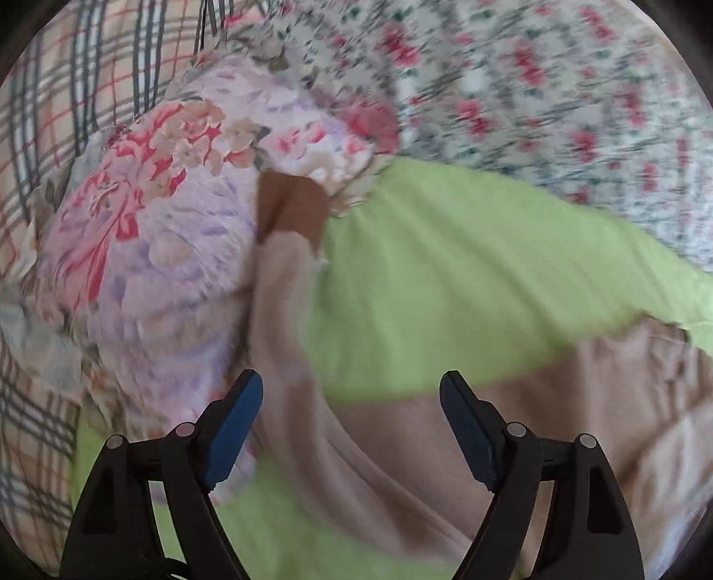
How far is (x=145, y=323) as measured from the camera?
0.148 m

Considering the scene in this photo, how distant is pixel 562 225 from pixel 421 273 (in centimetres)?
19.3

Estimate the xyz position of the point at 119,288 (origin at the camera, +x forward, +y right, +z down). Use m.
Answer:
(0.136, -0.157, -0.007)

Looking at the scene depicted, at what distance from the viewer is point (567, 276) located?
22.2 centimetres

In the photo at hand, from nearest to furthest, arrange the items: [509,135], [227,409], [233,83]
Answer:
[227,409] < [233,83] < [509,135]

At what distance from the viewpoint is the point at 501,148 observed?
0.235 meters

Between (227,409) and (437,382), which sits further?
(437,382)

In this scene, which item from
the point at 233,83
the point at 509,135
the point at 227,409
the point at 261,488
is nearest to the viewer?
the point at 227,409

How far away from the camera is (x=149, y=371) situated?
0.151 meters

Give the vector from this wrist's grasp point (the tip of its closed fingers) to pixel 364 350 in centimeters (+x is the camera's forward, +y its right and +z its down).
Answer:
(8.1, 1.0, 0.6)

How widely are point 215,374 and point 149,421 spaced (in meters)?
0.071

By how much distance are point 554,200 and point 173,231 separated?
15.57 inches

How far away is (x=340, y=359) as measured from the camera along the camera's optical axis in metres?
0.211

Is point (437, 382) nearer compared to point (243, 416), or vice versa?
point (243, 416)

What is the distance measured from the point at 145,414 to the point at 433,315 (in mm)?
247

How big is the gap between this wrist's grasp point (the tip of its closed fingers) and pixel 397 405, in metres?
0.081

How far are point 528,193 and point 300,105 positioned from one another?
0.279 m

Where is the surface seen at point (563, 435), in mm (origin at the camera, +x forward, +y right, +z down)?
(139, 158, 101)

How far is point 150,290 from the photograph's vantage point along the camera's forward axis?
152 millimetres

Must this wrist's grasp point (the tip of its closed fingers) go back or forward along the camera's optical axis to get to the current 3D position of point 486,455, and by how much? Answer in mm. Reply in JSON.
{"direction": "back", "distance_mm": 68}

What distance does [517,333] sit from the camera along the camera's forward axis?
0.207 meters

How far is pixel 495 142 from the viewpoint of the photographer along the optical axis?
234 mm

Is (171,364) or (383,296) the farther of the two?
(383,296)

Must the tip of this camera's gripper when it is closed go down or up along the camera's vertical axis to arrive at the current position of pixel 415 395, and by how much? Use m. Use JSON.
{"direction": "down", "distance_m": 0.037}

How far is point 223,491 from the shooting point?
15.4 cm

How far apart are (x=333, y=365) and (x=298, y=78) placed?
30.3 cm

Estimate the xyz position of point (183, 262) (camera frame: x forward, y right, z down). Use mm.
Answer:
(171, -122, -27)
